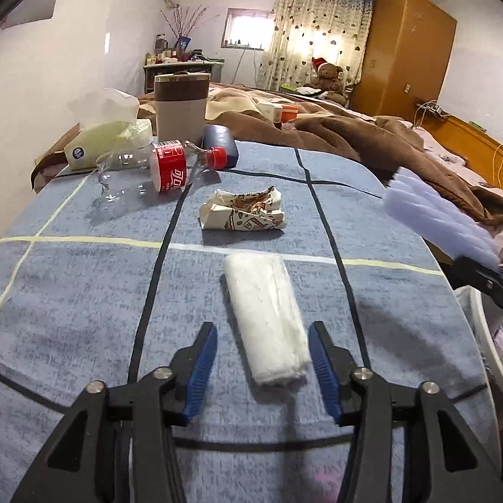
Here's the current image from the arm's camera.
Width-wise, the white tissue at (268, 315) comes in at 4 cm.
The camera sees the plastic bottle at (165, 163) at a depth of 22 cm.
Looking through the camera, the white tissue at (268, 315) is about 15 cm away.
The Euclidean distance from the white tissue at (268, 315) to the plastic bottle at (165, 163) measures 19 cm.
